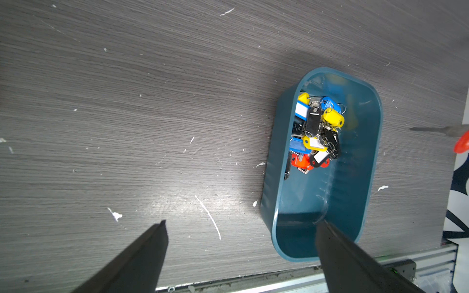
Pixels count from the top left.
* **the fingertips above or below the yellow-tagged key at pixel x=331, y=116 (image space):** Below.
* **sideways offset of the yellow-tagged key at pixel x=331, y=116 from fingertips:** Right by 164 millimeters.
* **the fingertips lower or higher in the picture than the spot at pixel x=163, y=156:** Lower.
